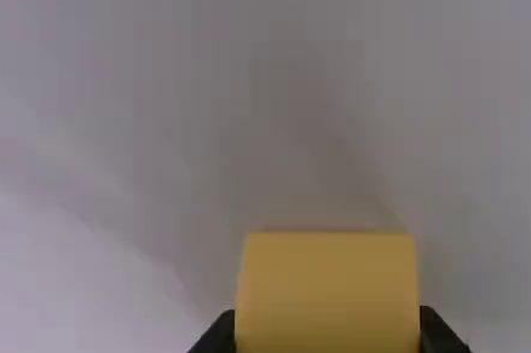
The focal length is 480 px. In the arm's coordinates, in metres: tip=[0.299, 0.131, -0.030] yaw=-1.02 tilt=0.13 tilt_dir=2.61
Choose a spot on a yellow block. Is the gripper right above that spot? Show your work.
Yellow block: at (327, 314)
Where the gripper would land: (331, 335)
Error right in the picture ≈ 0.001 m
Error up in the picture ≈ 0.016 m
Picture right, in the arm's axes = (cos(yaw), sin(yaw)) = (cos(-1.02), sin(-1.02)) = (0.523, -0.852)
Picture up, in the arm's axes = (-sin(yaw), cos(yaw)) = (0.852, 0.523)
Move = error right × picture right + error up × picture up = 0.001 × (0.523, -0.852) + 0.016 × (0.852, 0.523) = (0.014, 0.008) m
Target = tip + move = (0.299, 0.131) + (0.014, 0.008) = (0.313, 0.139) m
Length of the move = √(0.014² + 0.008²) = 0.016 m
Lined up (within 0.02 m)? 0.016 < 0.02, so yes
